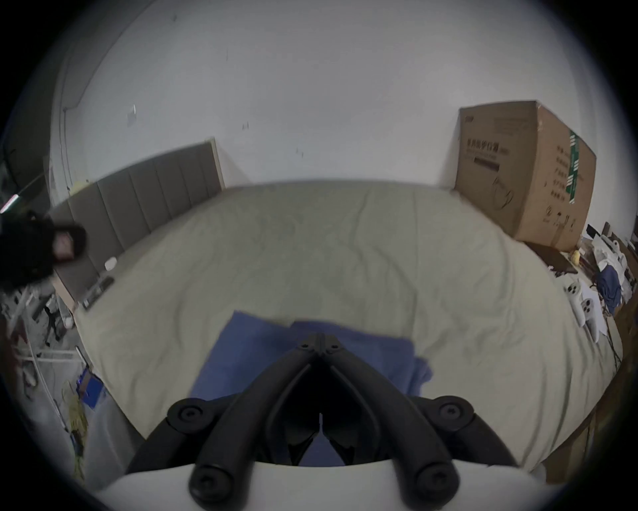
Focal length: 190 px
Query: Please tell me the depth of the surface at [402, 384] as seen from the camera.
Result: approx. 17.0 cm
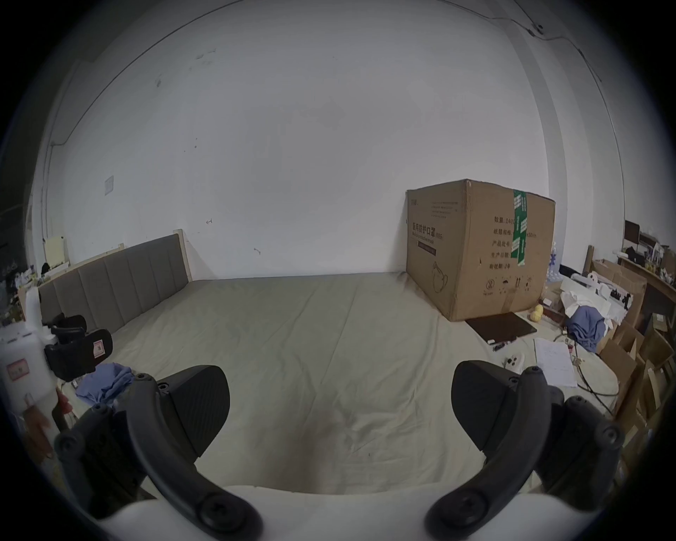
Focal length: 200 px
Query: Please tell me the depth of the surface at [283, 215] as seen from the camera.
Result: approx. 112.3 cm
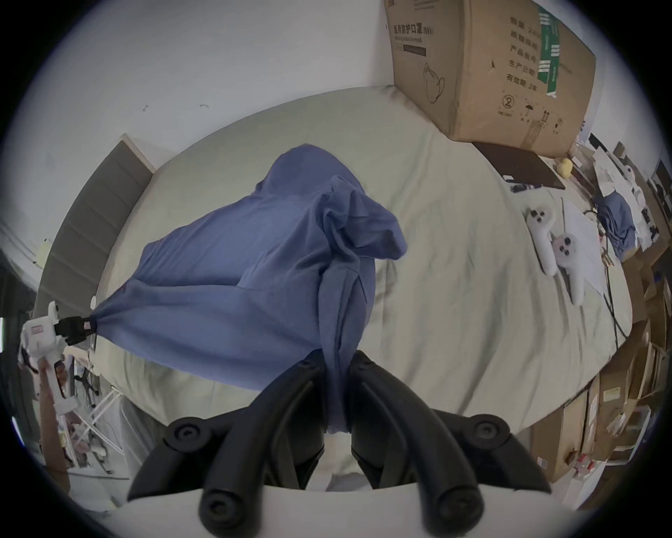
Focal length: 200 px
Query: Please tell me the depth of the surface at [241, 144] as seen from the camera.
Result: approx. 55.2 cm
